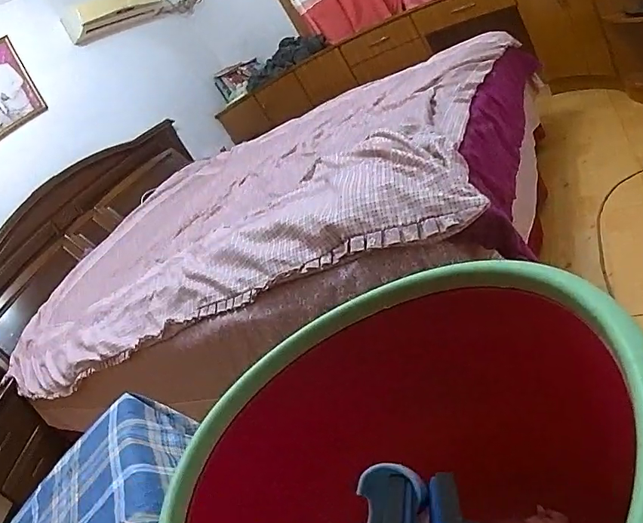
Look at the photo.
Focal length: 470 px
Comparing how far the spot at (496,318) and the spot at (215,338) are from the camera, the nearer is the spot at (496,318).
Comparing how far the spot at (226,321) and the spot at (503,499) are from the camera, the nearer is the spot at (503,499).
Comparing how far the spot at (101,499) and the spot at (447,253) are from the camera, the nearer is the spot at (101,499).
